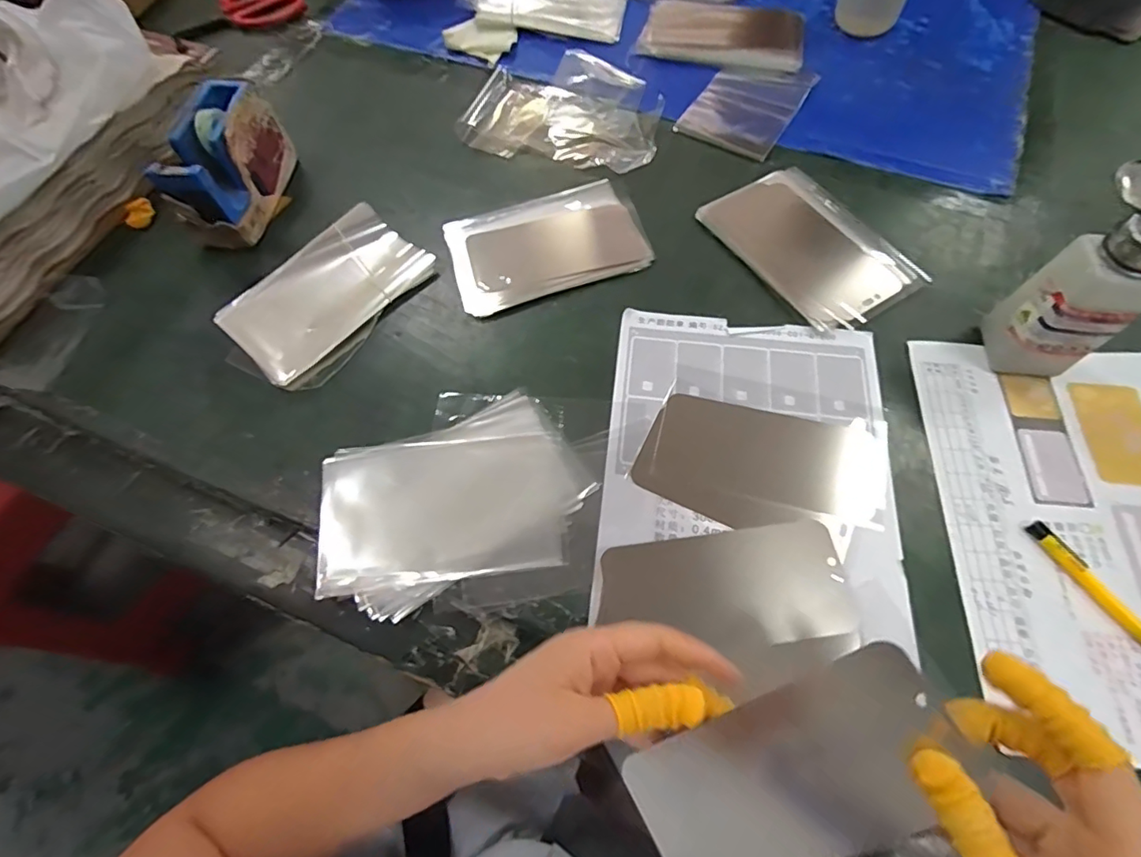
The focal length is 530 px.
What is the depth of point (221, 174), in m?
0.464
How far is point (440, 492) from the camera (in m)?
0.386
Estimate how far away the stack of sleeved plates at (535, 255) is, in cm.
48.9
